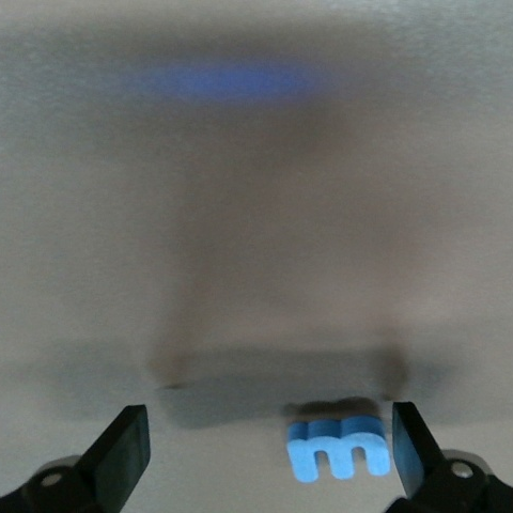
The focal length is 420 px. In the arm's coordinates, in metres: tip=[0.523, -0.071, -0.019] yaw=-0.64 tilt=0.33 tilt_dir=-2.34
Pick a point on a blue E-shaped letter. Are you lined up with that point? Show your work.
Blue E-shaped letter: pixel (339, 450)
Where the gripper would land: (272, 408)
Gap right in the image ≈ 0.025 m
Gap up in the image ≈ 0.000 m
Image right, in the arm's axes = (cos(yaw), sin(yaw)) = (cos(-0.64), sin(-0.64)) = (0.802, -0.597)
Image up, in the arm's axes = (-sin(yaw), cos(yaw)) = (0.597, 0.802)
Move = gap right × image right + gap up × image up = 0.025 × (0.802, -0.597) + 0.000 × (0.597, 0.802) = (0.020, -0.015) m
New position = tip + move = (0.523, -0.071) + (0.020, -0.015) = (0.543, -0.086) m
Length of the move = √(0.020² + (-0.015)²) = 0.025 m
Lined up (within 0.02 m)? 0.025 ≥ 0.02, so no
